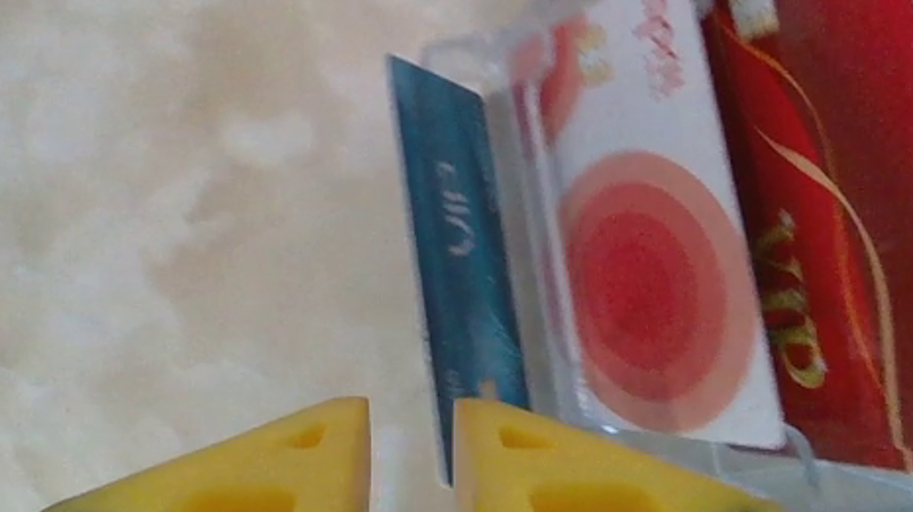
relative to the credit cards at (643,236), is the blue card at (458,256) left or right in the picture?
left
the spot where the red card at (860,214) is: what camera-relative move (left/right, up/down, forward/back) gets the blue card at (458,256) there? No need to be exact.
right: 0.06 m, up: 0.01 m, back: 0.05 m
